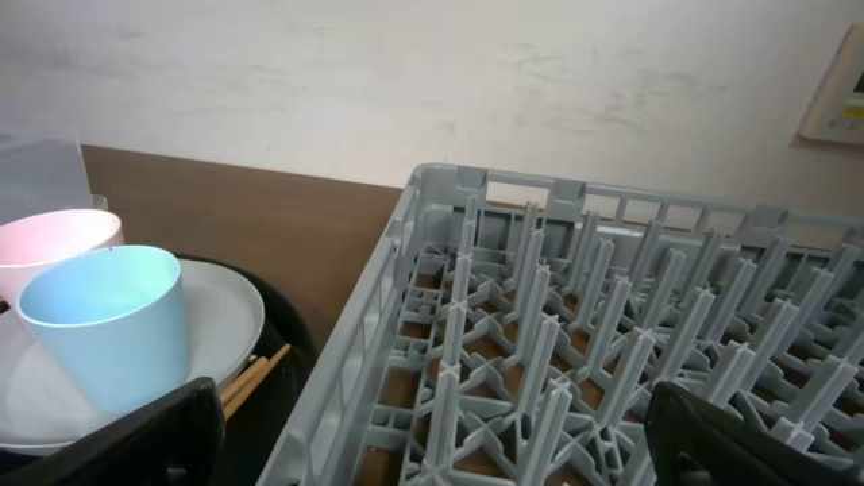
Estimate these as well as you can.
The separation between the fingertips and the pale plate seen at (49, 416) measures 300 mm.
